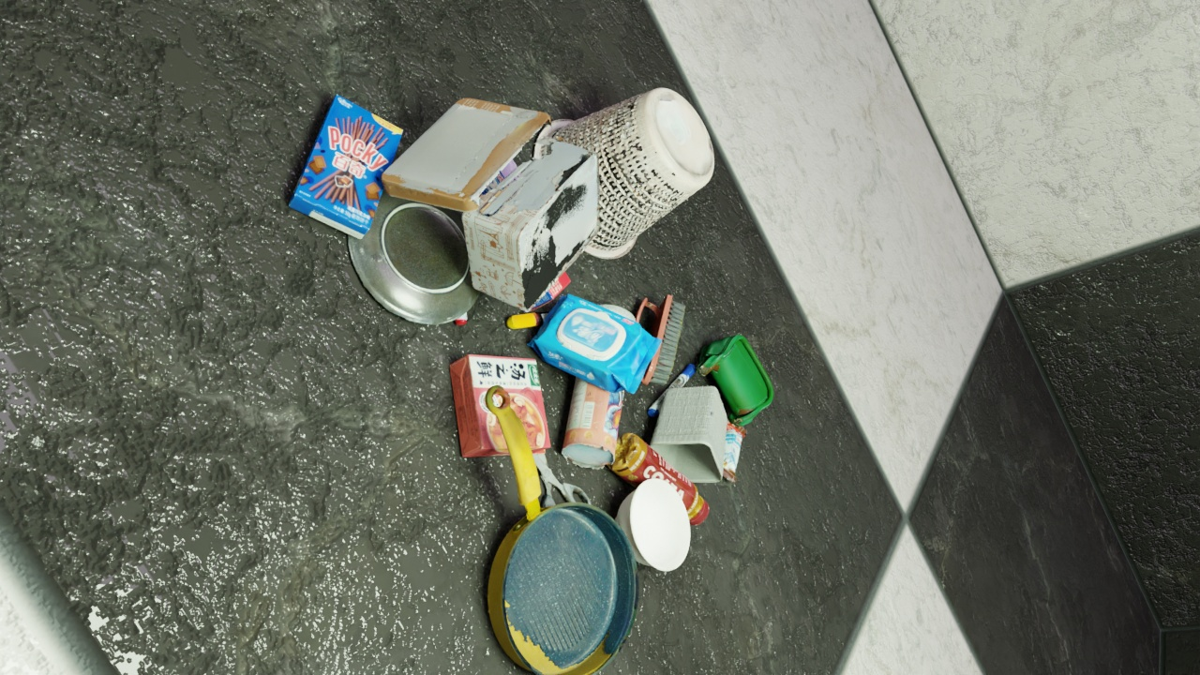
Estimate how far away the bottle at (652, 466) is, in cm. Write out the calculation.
Edge pixels: (616, 444), (704, 521)
Real size parallel to the image plane ≈ 16.0 cm
Size in the image = √((704 − 616)² + (521 − 444)²) = 117 px
Focal length ≈ 860 px
Distance from the camera = focal length × real size / size in the image = 860 × 16.0 / 117 = 117.6 cm
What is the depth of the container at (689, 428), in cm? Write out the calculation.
Edge pixels: (696, 386), (696, 483)
Real size parallel to the image plane ≈ 13.9 cm
Size in the image = 483 − 386 = 97 px
Distance from the camera = focal length × real size / size in the image = 860 × 13.9 / 97 = 123.2 cm
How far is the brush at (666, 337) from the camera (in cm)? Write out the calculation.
Edge pixels: (666, 295), (666, 382)
Real size parallel to the image plane ≈ 12.8 cm
Size in the image = 382 − 295 = 87 px
Distance from the camera = focal length × real size / size in the image = 860 × 12.8 / 87 = 126.5 cm
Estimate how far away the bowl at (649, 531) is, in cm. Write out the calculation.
Edge pixels: (658, 479), (658, 571)
Real size parallel to the image plane ≈ 12.1 cm
Size in the image = 571 − 479 = 92 px
Distance from the camera = focal length × real size / size in the image = 860 × 12.1 / 92 = 113.1 cm
